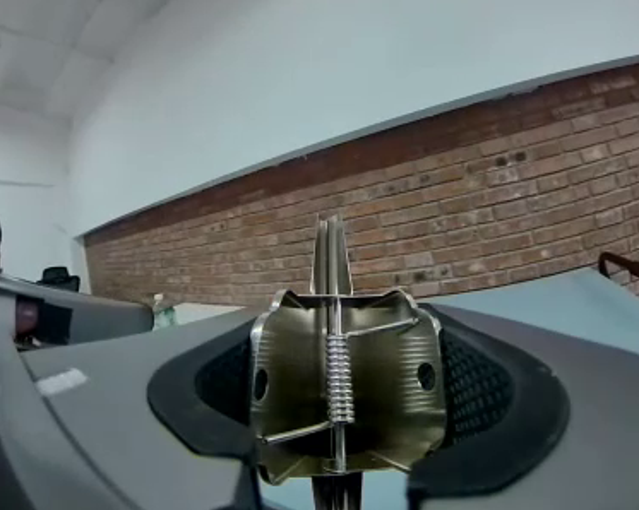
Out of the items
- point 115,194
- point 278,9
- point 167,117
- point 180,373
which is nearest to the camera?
point 180,373

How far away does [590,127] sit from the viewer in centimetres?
52.2

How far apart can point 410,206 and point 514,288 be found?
0.47m

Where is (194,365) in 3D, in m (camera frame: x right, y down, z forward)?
(-0.034, 0.031, 0.070)

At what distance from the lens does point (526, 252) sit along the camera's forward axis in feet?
2.43

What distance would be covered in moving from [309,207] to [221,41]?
1046mm

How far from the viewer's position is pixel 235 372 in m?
0.09

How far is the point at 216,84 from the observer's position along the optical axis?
1.11 metres

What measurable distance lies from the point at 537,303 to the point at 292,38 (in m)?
1.34

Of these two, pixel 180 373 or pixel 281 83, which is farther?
pixel 281 83

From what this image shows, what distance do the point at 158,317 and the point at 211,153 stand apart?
77.8 centimetres

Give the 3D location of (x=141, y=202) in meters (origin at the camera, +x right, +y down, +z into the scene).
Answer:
(-1.238, -0.293, 1.617)

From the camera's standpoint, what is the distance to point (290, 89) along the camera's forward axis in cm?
90.4

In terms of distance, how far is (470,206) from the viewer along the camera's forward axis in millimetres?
802

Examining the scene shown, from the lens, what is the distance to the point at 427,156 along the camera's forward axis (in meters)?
0.83

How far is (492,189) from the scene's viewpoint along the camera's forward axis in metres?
0.75

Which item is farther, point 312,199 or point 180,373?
point 312,199

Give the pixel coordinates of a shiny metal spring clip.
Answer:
(345, 406)
